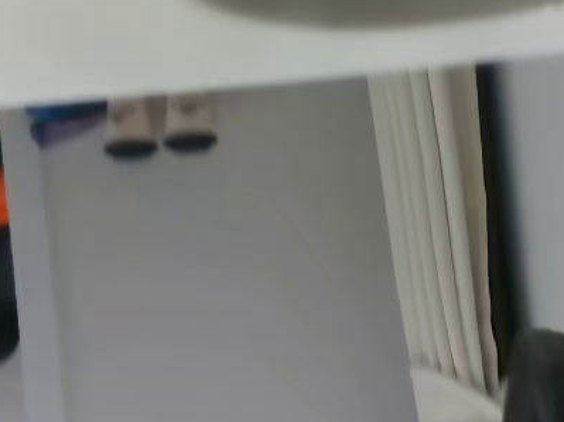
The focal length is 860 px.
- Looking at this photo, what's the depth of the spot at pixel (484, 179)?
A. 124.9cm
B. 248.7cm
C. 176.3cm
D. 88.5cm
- A
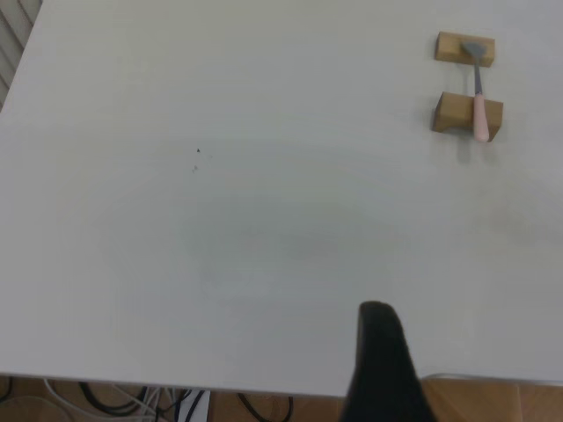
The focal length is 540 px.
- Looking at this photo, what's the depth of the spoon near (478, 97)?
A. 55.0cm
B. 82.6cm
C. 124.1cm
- A
